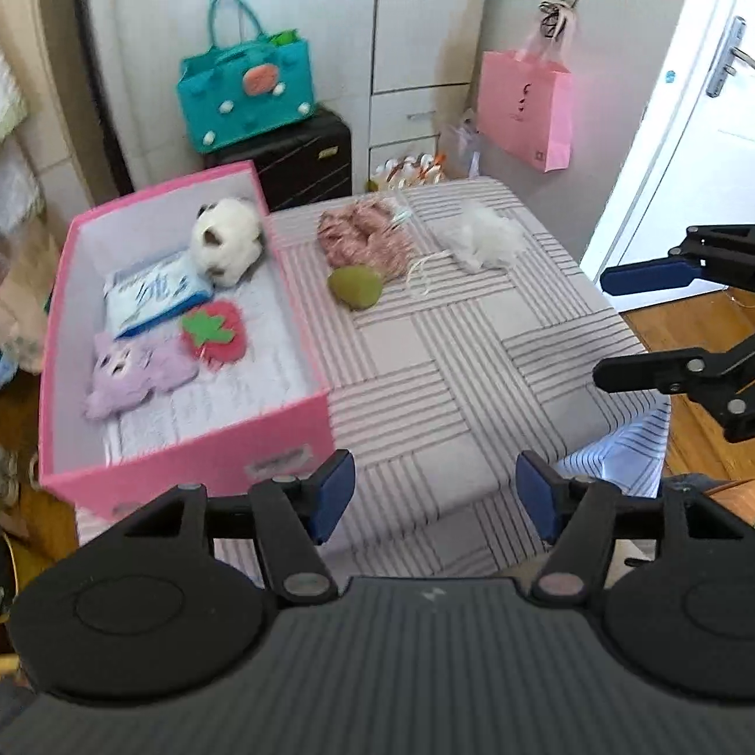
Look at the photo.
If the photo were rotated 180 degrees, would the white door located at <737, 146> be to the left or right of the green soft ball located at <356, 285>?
left
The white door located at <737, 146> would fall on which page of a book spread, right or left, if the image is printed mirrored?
left
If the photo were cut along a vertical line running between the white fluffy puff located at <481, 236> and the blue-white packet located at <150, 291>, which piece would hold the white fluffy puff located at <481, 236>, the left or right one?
right
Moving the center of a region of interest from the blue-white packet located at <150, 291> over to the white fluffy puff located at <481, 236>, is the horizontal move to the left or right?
right
